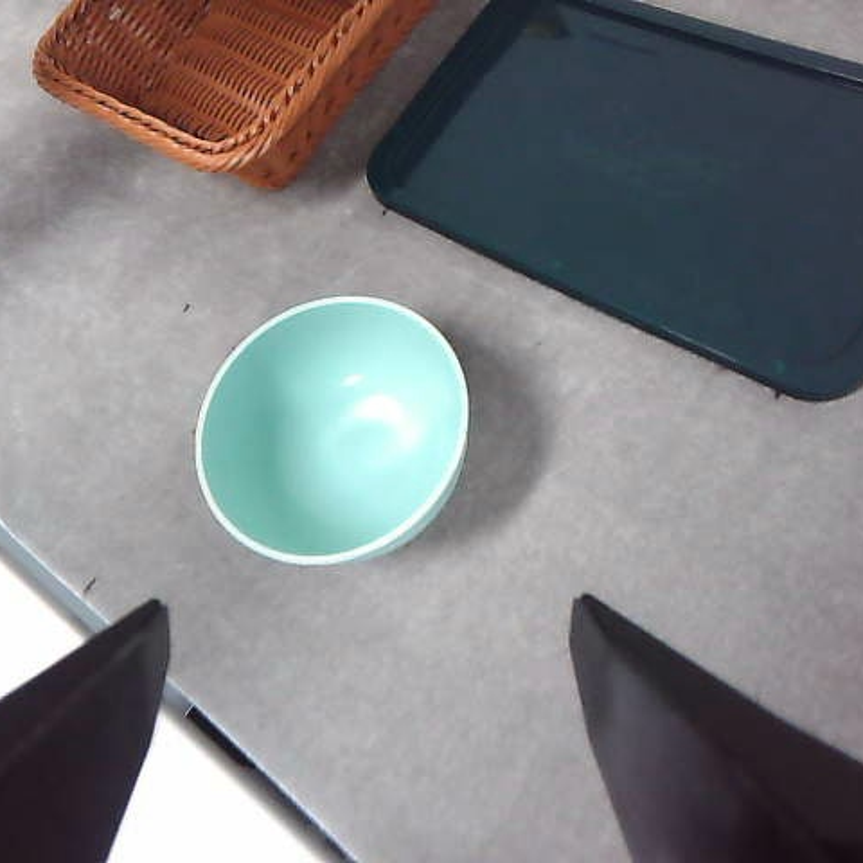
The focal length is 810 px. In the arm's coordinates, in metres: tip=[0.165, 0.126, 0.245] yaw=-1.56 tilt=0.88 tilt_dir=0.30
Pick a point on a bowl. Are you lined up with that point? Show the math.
Bowl: pixel (335, 428)
Where the gripper would land if lowered vertically: (556, 754)
Offset right in the picture ≈ -0.088 m
Offset up in the picture ≈ 0.144 m
Picture right, in the arm's axes = (cos(yaw), sin(yaw)) = (cos(-1.56), sin(-1.56)) = (0.011, -1.000)
Picture up, in the arm's axes = (-sin(yaw), cos(yaw)) = (1.000, 0.011)
Move = offset right × picture right + offset up × picture up = -0.088 × (0.011, -1.000) + 0.144 × (1.000, 0.011) = (0.143, 0.090) m
New position = tip + move = (0.165, 0.126) + (0.143, 0.090) = (0.308, 0.216) m
Distance to move = √(0.143² + 0.090²) = 0.169 m
Lined up (within 0.02 m)? 0.169 ≥ 0.02, so no
